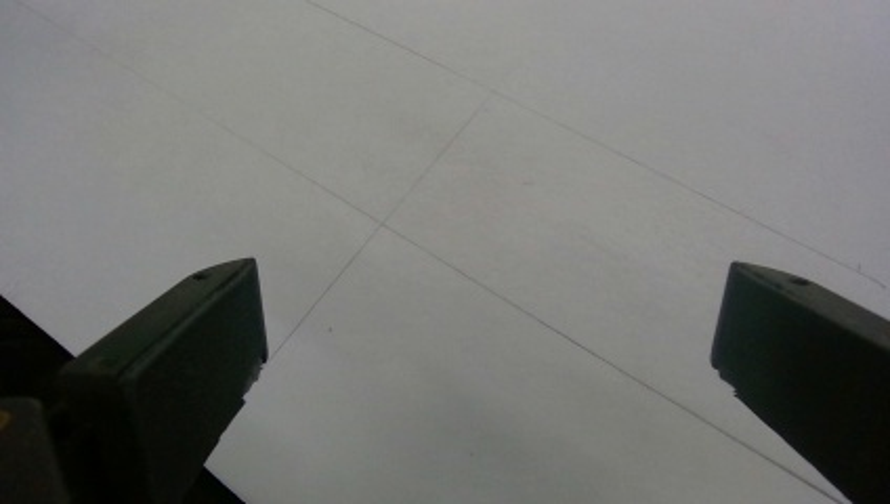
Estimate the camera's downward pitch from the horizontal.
65 degrees.
